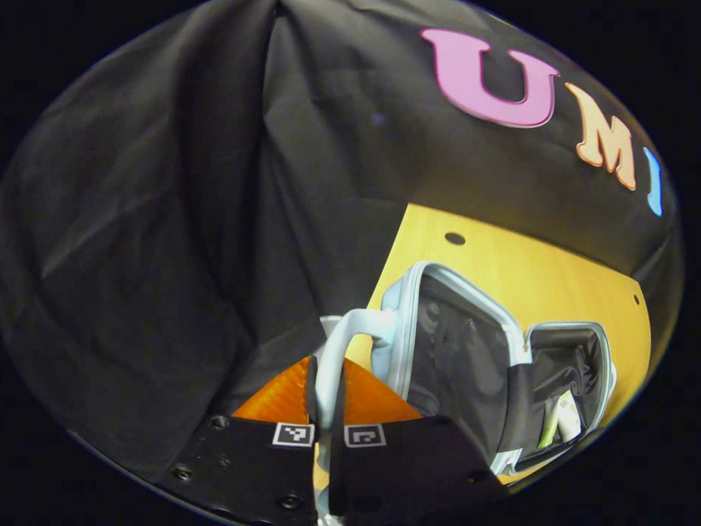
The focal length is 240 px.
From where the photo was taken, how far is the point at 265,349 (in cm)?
72.9

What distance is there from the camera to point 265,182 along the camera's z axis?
0.54 m

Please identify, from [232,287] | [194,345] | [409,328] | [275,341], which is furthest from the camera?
[275,341]

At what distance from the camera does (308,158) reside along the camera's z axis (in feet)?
1.85

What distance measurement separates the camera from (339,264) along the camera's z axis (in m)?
0.84

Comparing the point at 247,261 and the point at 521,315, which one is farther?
the point at 247,261

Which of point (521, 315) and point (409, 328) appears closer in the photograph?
point (409, 328)

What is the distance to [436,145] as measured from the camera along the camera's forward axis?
18.98 inches

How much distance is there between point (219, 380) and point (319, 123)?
2.830ft

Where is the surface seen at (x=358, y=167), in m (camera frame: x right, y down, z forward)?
(0.026, -0.292, 0.590)

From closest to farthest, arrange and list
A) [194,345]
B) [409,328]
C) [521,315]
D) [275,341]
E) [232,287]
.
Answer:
[409,328] → [521,315] → [194,345] → [232,287] → [275,341]

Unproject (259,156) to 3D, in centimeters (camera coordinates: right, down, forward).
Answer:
(-21.9, -30.3, 49.4)

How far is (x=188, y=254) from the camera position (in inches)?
15.69

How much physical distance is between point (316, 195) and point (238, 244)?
0.892 ft

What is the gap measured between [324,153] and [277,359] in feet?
2.49

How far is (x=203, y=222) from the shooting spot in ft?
1.37

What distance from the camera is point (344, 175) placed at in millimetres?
611

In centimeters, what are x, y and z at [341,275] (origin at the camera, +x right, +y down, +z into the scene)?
(-3.2, 5.1, 87.2)

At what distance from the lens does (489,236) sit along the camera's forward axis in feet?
1.69

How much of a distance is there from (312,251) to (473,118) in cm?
65.6

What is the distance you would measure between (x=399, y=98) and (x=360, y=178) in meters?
0.28

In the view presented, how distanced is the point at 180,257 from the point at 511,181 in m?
0.80

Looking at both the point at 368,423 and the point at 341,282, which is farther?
the point at 341,282
